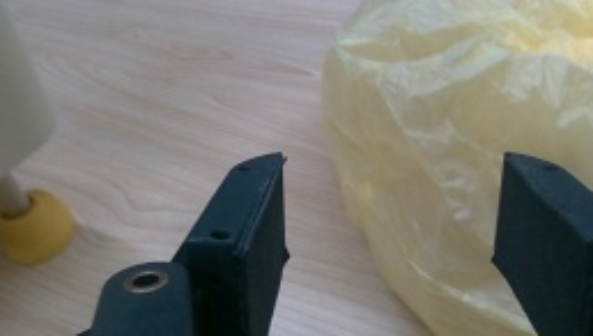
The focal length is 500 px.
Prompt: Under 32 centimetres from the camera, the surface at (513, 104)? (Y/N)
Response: Y.

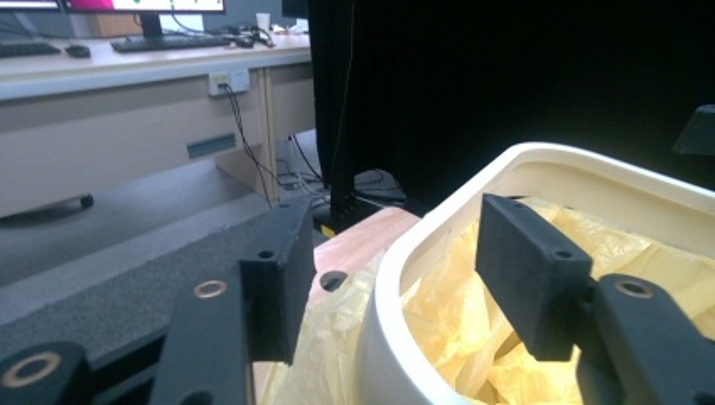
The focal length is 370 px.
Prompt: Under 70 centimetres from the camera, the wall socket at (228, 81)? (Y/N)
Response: N.

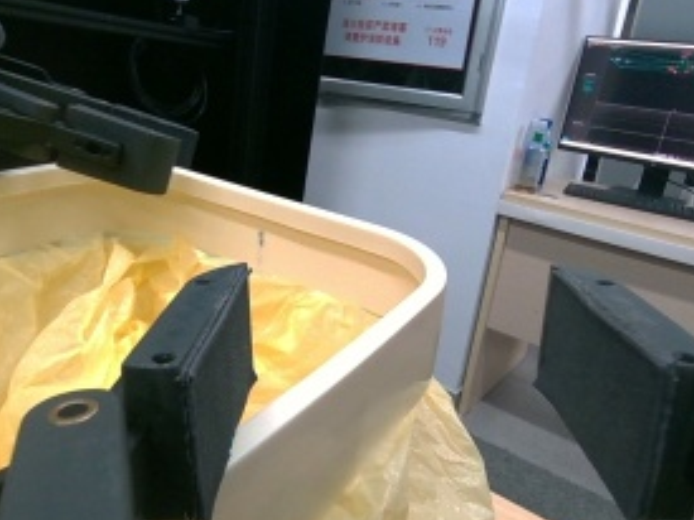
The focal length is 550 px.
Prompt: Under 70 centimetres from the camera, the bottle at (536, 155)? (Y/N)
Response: N.

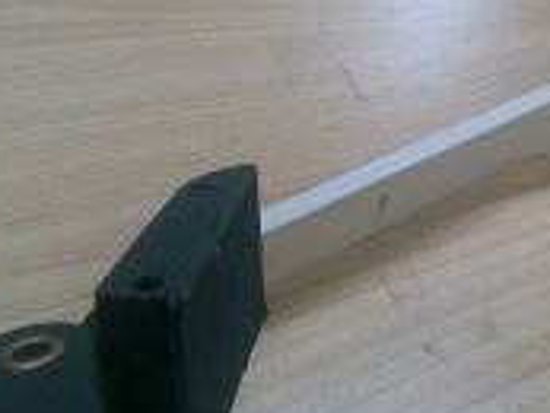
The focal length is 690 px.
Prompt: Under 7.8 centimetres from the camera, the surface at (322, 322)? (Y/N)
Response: N.

